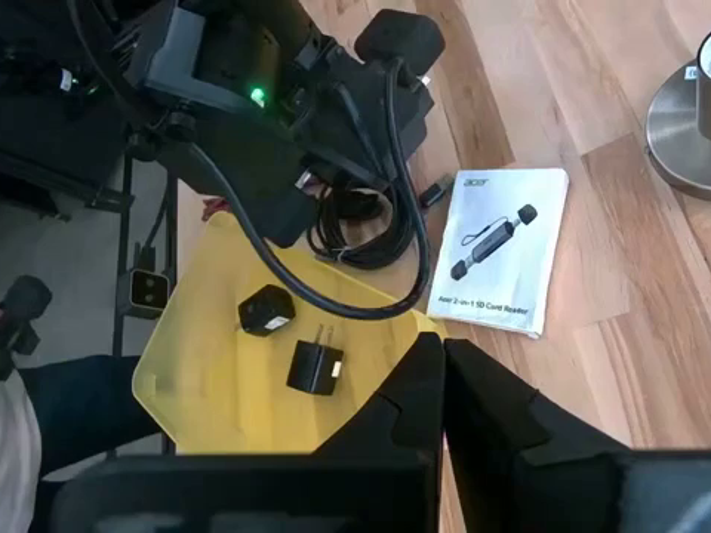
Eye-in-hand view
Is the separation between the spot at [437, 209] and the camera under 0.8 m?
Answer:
yes
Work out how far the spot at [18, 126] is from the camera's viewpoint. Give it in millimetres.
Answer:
around 2581 mm
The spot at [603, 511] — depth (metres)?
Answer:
around 0.037 m
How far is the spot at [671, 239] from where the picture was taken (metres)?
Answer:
around 0.285 m
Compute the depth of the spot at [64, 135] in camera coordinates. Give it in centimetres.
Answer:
around 273.8 cm
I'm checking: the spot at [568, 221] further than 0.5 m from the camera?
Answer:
no
